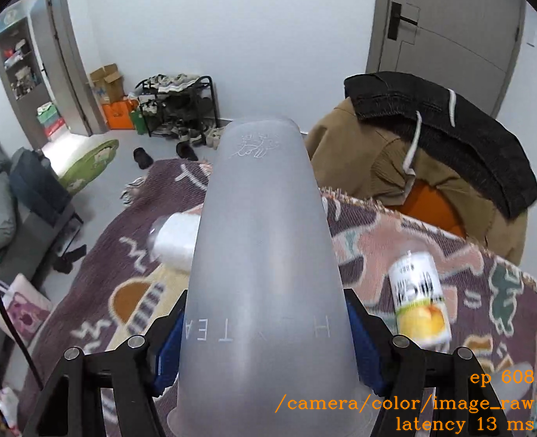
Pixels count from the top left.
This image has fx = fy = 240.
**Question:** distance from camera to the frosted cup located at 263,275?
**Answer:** 8.9 centimetres.

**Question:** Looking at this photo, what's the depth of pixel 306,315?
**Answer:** 8.0 centimetres.

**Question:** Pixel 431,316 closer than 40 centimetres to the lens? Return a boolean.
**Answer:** True

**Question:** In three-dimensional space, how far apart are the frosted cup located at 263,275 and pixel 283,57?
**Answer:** 156.4 centimetres.

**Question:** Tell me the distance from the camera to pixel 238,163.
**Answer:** 12.8 centimetres.

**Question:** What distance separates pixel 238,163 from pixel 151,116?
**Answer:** 208.9 centimetres.

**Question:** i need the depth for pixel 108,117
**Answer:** 196.8 centimetres.

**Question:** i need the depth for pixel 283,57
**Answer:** 126.2 centimetres.

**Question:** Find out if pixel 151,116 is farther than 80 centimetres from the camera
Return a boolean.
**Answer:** True

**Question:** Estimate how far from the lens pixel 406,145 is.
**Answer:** 41.9 centimetres.

